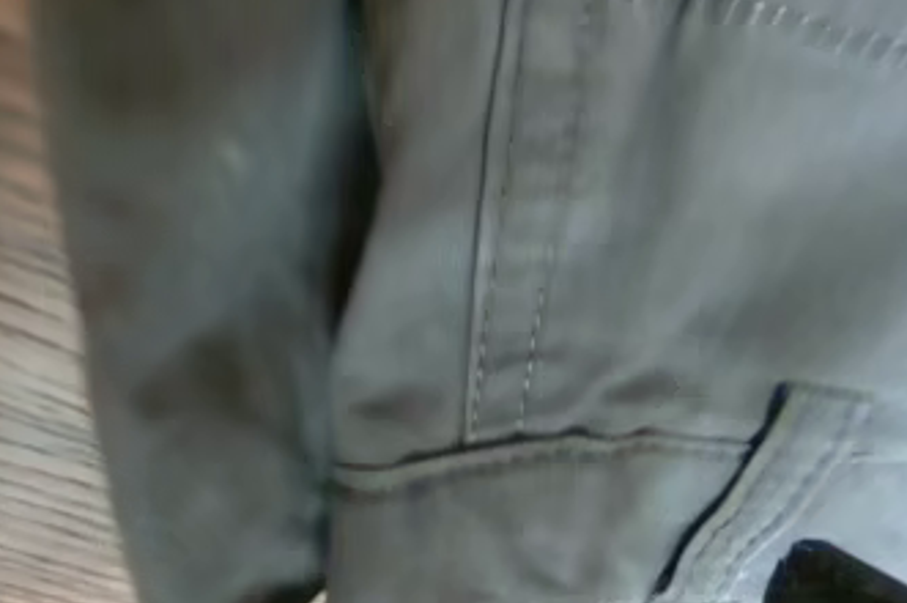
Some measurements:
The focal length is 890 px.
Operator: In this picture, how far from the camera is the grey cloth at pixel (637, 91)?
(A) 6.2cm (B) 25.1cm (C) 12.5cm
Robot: (C)
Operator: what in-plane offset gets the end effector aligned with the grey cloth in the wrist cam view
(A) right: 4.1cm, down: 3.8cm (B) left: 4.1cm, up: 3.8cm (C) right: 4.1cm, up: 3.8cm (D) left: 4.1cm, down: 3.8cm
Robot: (C)
